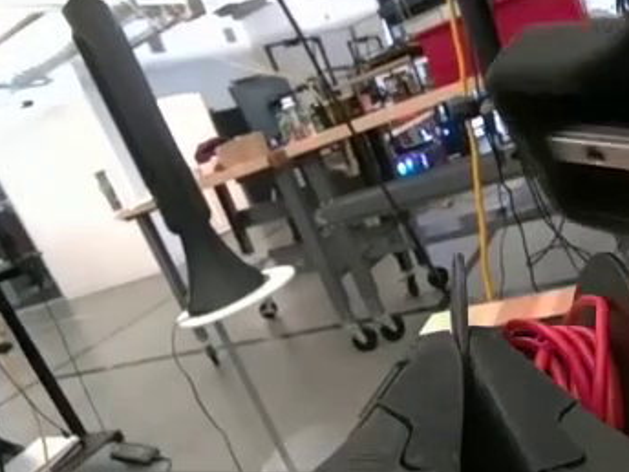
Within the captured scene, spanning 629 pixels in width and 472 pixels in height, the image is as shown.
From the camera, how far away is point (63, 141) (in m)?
5.510

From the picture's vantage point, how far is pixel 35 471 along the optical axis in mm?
2543

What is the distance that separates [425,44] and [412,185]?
58.8 cm

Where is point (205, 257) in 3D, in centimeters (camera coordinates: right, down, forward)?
(-32.2, 6.5, 188.1)

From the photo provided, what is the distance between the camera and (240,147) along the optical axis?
2.663 m

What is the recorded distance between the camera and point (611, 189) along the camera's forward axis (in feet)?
0.493

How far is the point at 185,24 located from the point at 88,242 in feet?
6.816

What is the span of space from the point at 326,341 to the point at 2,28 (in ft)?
13.048

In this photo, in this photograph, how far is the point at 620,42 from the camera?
12.2 cm

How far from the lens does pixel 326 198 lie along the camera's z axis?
263.5 centimetres

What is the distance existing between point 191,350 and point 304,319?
2.718ft

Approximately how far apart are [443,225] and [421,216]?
140 mm

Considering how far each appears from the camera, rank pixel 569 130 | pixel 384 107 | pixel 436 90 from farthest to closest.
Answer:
pixel 384 107 > pixel 436 90 > pixel 569 130

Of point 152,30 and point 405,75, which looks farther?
point 152,30

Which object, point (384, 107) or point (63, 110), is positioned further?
point (63, 110)

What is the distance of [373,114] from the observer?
2.293 meters

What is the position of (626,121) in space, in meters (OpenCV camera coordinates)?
(0.075, -0.028, 0.134)

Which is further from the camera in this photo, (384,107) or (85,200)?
(85,200)

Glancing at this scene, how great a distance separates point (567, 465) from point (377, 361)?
2572 millimetres

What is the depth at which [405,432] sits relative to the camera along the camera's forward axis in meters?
0.064

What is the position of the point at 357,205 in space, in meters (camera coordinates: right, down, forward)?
(0.187, -0.125, 2.495)

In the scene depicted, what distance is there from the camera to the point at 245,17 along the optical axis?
5.254 meters

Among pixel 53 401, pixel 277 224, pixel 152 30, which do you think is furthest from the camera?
pixel 152 30
